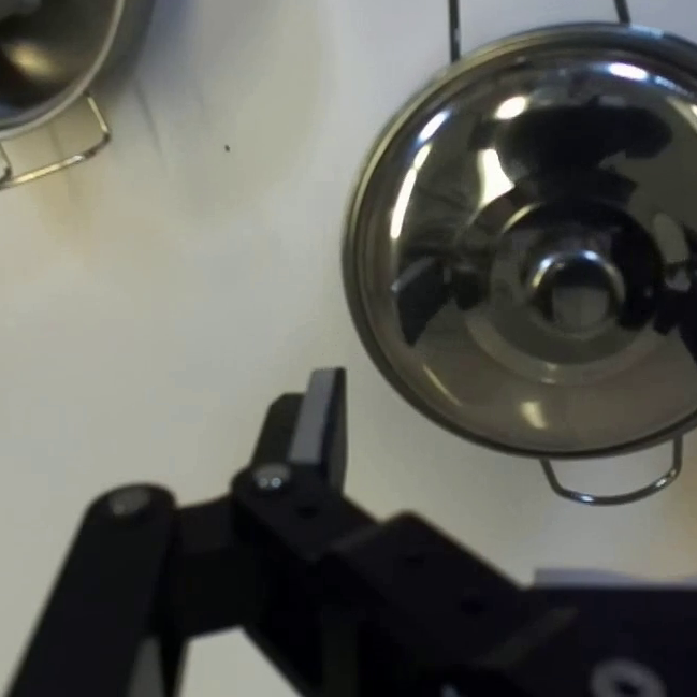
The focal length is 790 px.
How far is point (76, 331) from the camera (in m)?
0.265
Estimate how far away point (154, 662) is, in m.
0.087
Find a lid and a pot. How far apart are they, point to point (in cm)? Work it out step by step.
Lid: at (583, 212), depth: about 14.8 cm
Pot: at (1, 83), depth: about 21.6 cm
Gap in the image plane: about 15.1 cm
Depth gap = 21.6 - 14.8 = 6.8 cm
Distance = sqrt(gap in the image plane^2 + depth gap^2) = sqrt(15.1^2 + 6.8^2) = 16.6 cm
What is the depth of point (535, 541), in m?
0.278
